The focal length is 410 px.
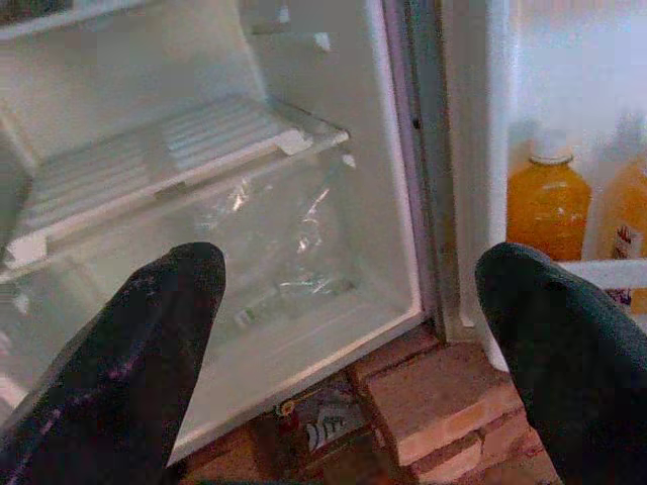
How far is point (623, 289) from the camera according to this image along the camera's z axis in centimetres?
31.8

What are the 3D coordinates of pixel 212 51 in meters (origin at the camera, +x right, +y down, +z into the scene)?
(-0.161, -0.274, 0.587)

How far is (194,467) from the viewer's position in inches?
18.83

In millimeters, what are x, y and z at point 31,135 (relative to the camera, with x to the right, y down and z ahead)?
(-384, -141, 537)

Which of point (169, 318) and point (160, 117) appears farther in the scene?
point (160, 117)

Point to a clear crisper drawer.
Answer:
[274, 264]

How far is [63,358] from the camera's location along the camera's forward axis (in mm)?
60

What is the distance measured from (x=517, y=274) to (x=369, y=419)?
58.7 cm

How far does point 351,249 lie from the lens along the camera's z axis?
55.4cm

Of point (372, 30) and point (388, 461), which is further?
point (388, 461)

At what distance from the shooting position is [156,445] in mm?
67

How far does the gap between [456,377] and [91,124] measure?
58.1 cm

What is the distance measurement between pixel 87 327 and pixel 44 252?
37.7 cm

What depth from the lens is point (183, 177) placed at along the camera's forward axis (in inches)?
15.95

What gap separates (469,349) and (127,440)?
1.712 ft

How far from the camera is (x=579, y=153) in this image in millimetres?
325

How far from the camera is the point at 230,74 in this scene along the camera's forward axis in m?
0.611

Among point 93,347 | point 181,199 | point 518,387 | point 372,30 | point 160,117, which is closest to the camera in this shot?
point 93,347
